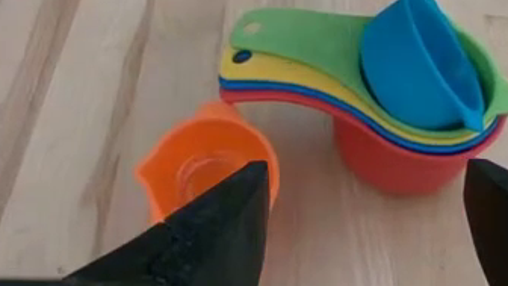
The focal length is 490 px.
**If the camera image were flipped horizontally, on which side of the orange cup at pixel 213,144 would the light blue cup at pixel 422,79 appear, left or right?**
left

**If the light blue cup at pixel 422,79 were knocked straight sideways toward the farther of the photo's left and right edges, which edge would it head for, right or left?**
left

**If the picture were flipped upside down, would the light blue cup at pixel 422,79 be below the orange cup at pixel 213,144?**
yes

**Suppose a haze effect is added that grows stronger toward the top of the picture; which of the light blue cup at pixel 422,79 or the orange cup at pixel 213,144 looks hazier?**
the light blue cup

